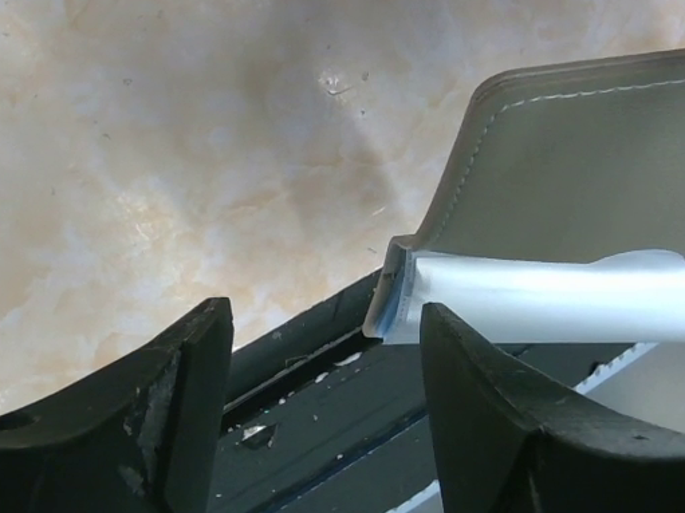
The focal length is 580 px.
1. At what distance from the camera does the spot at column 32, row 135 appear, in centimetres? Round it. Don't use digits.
twenty-two centimetres
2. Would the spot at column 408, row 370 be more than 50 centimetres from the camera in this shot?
no
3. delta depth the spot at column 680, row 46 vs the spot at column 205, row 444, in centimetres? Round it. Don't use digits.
twenty-one centimetres
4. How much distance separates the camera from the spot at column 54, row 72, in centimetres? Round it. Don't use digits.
twenty-one centimetres
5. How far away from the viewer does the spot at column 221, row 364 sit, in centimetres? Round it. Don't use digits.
fourteen centimetres
